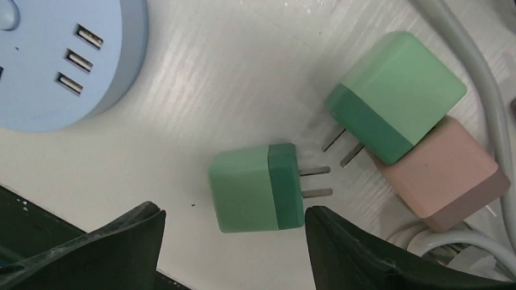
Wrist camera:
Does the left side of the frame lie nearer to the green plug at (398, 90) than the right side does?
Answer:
no
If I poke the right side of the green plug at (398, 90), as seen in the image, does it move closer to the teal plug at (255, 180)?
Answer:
yes
